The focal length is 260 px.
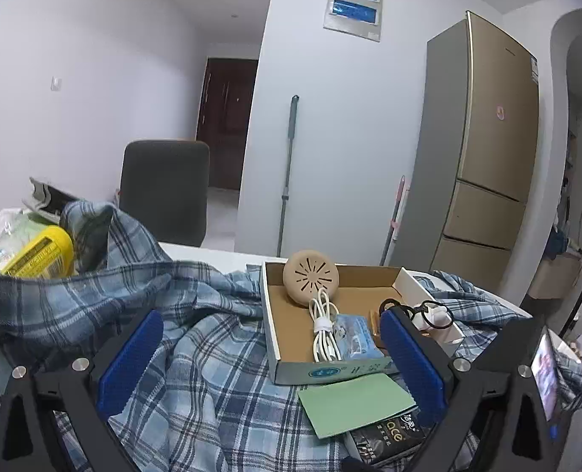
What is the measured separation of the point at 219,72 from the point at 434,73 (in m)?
3.44

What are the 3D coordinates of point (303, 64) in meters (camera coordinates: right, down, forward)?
(0.082, -0.920, 1.176)

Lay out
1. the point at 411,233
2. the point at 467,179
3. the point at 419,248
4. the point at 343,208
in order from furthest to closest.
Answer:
the point at 343,208
the point at 411,233
the point at 419,248
the point at 467,179

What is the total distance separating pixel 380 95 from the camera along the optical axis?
1.23m

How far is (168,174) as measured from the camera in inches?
35.27

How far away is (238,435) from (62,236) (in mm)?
242

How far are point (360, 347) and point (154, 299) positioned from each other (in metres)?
0.22

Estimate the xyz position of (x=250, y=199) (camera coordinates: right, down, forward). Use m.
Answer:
(-0.226, -0.204, 1.433)

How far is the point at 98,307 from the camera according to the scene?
162 millimetres

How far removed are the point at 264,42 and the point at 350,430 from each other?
1.56 m

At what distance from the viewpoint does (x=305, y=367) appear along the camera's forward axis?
8.41 inches

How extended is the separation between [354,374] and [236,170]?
3963 millimetres

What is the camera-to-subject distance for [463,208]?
93.4 cm

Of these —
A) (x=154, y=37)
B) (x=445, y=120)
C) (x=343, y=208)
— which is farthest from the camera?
(x=154, y=37)

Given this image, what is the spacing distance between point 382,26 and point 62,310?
1.72 metres

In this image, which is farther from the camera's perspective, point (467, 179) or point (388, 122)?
point (388, 122)

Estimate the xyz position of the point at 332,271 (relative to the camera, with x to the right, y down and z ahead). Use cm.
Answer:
(6.0, 5.1, 37.1)

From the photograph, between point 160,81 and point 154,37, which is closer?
point 154,37

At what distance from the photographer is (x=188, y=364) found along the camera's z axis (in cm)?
19.6

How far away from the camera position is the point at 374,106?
4.108 ft

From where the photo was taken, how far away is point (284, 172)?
1.38m

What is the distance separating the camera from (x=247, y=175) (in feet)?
4.55

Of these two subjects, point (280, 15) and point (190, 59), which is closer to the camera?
point (280, 15)
